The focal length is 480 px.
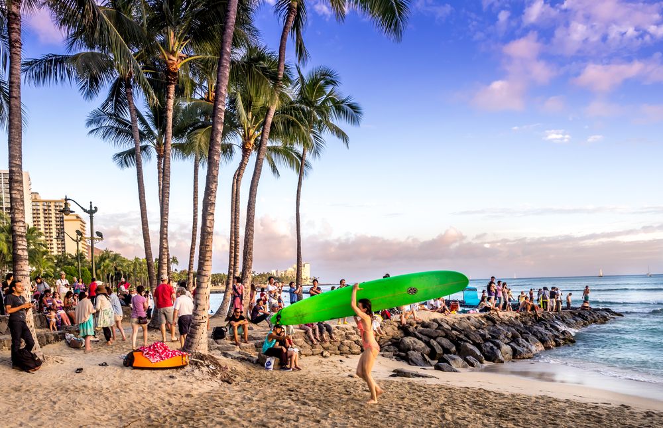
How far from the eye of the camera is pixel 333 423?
657 centimetres

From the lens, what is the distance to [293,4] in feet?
55.8

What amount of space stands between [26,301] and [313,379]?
5.57 m

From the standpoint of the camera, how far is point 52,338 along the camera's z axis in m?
12.2

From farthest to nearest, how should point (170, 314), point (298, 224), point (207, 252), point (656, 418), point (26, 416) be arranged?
point (298, 224), point (170, 314), point (207, 252), point (656, 418), point (26, 416)

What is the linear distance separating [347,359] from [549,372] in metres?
5.96

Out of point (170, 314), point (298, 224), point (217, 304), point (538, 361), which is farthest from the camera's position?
point (217, 304)

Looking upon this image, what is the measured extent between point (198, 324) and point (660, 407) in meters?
9.15

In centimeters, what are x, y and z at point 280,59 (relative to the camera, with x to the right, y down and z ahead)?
(-181, -543, 1681)

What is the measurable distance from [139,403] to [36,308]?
1266 cm

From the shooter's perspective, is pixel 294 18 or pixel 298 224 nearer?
pixel 294 18

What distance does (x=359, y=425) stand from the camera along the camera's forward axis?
21.4 ft

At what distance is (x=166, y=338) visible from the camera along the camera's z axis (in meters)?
13.3

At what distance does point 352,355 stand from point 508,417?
25.5 ft

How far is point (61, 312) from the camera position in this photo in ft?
48.5

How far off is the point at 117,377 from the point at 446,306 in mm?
18802

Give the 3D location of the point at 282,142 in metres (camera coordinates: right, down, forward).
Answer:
(-2.32, -3.37, 22.72)

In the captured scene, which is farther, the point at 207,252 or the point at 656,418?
the point at 207,252

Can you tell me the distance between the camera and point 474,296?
3180 cm

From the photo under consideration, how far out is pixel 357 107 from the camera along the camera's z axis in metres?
25.6

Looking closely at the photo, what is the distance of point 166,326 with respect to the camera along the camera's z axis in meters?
14.6

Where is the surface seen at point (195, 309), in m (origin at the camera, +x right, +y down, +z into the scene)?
(-2.69, 1.89, 9.48)

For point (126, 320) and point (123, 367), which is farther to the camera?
point (126, 320)
